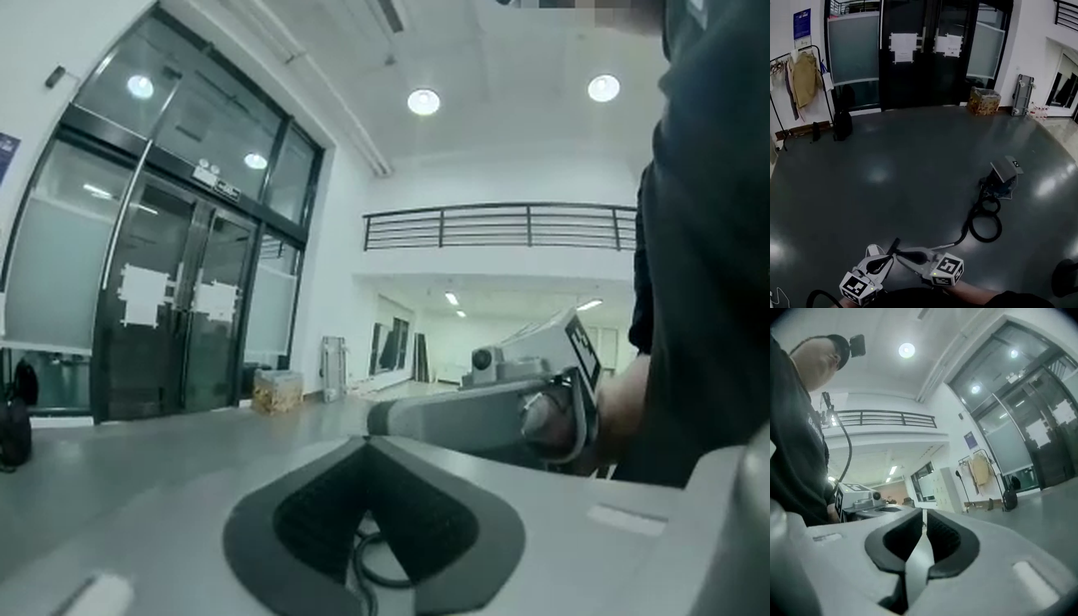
[request] How far is pixel (202, 115) from where the picture was taken?
[reply] ~2.03 metres
[request] Please verify whether the lens is less than 2.2 metres from pixel (521, 248). Return a boolean.
[reply] false
[request] For the log: distance between pixel (476, 131) and pixel (290, 275)?
[reply] ~4.27 metres
[request] Checking: how far is pixel (521, 248) from pixel (407, 241)?
[reply] ~1.98 metres
[request] Can you tell if pixel (476, 131) is more than 3 metres away from the camera? Return a boolean.
[reply] true
[request] Guess how far pixel (290, 275) is from the lens.
[reply] ~3.68 metres
[request] Quick one: depth of pixel (342, 392)?
[reply] ~4.12 metres
[request] What's the camera's distance to pixel (446, 187)?
[reply] ~4.37 metres
